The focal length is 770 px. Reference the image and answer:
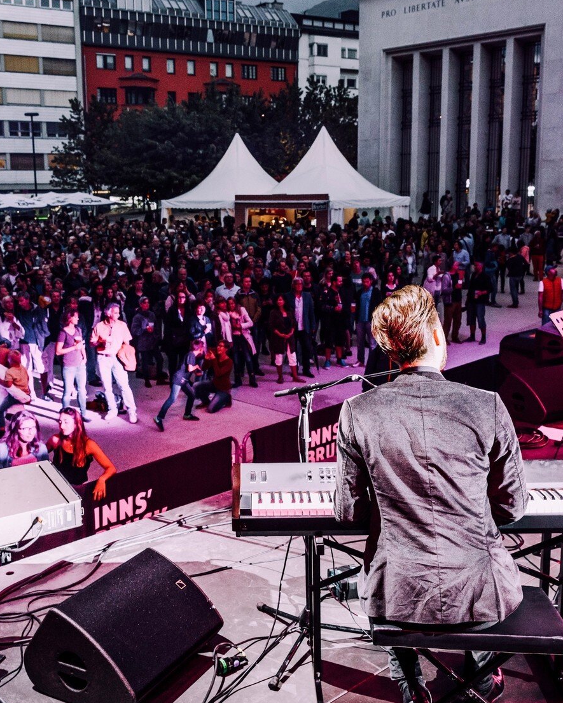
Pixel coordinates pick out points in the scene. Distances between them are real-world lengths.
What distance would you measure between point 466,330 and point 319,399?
5544 mm

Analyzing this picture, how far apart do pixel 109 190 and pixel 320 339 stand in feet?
121

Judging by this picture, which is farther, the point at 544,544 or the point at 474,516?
the point at 544,544

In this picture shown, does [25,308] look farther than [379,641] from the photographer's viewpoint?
Yes

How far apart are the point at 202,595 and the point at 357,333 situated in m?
7.65

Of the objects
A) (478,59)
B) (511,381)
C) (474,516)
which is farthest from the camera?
(478,59)

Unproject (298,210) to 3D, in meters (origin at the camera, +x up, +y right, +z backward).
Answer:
(6.14, 0.75, -33.32)

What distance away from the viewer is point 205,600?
4258mm

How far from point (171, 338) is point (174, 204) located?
14.4 m

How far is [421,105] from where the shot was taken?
118 ft

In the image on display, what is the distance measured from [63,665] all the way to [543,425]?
6.14 m

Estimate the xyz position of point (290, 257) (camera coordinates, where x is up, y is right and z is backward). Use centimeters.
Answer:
(194, 19, -1578)

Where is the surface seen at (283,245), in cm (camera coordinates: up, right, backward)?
(256, 5, -1851)

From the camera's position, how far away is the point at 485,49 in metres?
33.6

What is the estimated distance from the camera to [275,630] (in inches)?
180

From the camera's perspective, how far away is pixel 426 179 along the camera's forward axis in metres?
36.9

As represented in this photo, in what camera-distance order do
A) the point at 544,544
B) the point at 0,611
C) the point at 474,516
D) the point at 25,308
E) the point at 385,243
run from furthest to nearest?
the point at 385,243, the point at 25,308, the point at 0,611, the point at 544,544, the point at 474,516

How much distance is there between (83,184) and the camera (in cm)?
5166

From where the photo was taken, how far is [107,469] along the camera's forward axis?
6.76 meters

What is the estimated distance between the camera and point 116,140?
4538 centimetres

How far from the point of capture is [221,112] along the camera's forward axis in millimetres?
45857

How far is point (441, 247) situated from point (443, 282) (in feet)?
15.5

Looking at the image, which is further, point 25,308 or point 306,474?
point 25,308
